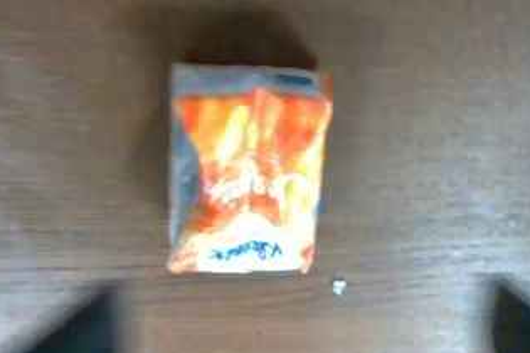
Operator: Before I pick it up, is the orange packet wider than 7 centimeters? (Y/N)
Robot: N
